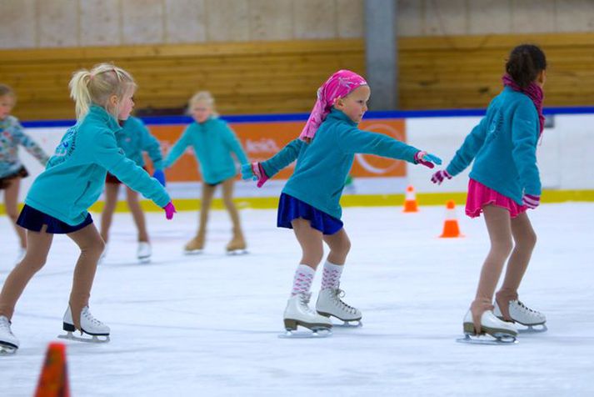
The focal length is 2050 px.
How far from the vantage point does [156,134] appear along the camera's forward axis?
23.8 meters

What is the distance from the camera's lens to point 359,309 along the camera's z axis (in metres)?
10.1

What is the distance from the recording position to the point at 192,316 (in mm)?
9871

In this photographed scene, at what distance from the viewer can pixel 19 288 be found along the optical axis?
8192mm

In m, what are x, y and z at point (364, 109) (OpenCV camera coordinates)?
(0.29, -0.38, 8.78)

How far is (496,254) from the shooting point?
8163mm

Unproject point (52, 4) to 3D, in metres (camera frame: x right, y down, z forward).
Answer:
(-4.00, -3.16, 33.48)

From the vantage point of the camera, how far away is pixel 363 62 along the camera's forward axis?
33.1 metres

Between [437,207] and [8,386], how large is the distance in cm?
1581

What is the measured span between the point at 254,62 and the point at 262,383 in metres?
26.6

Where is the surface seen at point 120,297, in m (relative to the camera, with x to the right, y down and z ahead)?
(-0.97, 0.54, 11.24)

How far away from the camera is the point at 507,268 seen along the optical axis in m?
8.74

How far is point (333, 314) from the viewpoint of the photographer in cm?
913

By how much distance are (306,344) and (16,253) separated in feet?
26.1

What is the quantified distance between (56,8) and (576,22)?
8431 millimetres

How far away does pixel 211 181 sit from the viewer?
15.9 metres

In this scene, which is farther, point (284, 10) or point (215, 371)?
point (284, 10)

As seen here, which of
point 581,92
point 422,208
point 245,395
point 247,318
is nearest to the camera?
point 245,395

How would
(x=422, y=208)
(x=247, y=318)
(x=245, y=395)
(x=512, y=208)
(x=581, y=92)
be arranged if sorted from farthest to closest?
1. (x=581, y=92)
2. (x=422, y=208)
3. (x=247, y=318)
4. (x=512, y=208)
5. (x=245, y=395)

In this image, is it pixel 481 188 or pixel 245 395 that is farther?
pixel 481 188

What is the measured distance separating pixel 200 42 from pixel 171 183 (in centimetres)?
1038

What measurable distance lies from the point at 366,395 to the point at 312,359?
4.03 ft
